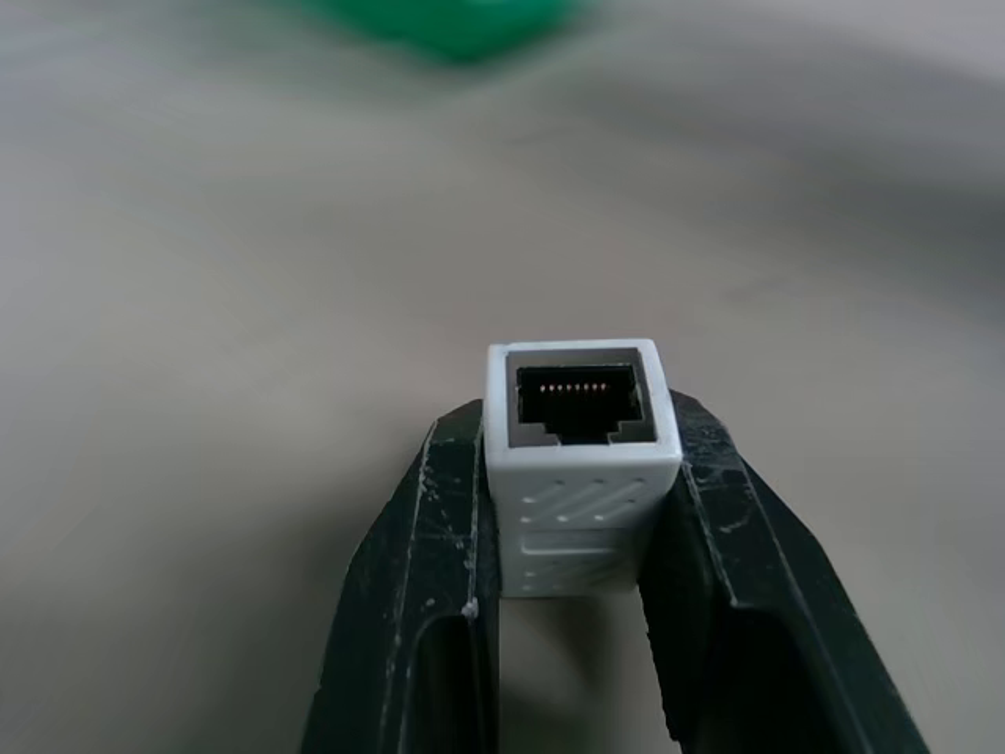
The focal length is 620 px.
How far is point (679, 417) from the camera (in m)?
0.080
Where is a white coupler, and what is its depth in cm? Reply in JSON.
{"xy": [583, 454], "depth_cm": 6.9}
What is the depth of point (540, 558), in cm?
8.3
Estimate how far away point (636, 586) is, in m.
0.082
